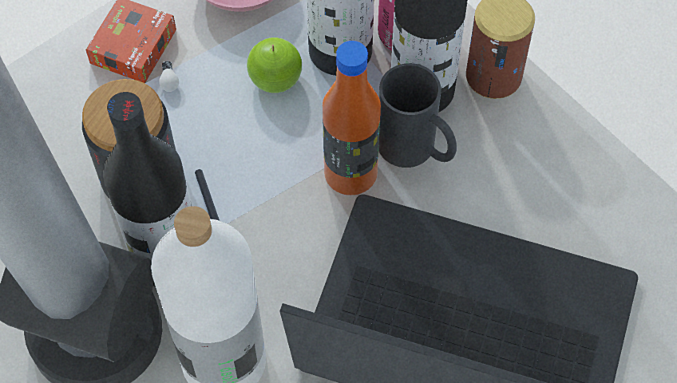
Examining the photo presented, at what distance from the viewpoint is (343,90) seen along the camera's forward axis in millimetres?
1239

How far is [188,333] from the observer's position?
1.132 m

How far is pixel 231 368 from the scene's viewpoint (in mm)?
1210

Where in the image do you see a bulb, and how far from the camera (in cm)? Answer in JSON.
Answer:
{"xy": [168, 77], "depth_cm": 144.3}

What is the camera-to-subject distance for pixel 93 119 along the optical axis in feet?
4.211

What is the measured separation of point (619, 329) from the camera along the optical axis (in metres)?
1.303

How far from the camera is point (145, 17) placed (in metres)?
1.475

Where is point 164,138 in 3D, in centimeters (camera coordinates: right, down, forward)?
(-18.1, -5.5, 130.1)

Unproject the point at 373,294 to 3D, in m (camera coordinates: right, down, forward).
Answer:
(0.037, 0.108, 1.323)

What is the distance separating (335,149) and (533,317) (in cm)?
27.2

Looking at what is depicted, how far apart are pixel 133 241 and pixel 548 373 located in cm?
44.2

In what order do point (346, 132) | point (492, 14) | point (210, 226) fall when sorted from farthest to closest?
point (492, 14)
point (346, 132)
point (210, 226)

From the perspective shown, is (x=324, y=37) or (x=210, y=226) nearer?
(x=210, y=226)

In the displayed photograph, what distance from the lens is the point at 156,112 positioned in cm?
128.8

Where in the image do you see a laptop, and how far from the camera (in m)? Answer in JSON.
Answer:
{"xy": [458, 306], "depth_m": 1.315}

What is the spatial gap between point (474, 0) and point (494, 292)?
1246 mm

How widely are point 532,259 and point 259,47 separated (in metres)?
0.388

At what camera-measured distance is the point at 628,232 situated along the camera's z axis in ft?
4.498

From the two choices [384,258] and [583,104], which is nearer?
[384,258]
